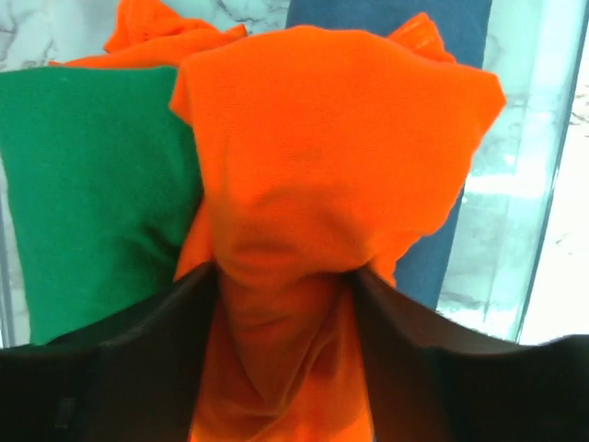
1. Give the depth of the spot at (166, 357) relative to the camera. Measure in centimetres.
roughly 9.2 centimetres
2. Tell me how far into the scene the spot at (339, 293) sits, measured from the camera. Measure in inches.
roughly 5.0 inches
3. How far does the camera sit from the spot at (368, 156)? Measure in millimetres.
roughly 106 millimetres
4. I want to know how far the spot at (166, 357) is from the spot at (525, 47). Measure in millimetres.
roughly 232 millimetres
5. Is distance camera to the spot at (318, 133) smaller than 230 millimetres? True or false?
true
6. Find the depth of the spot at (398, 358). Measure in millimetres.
roughly 76 millimetres
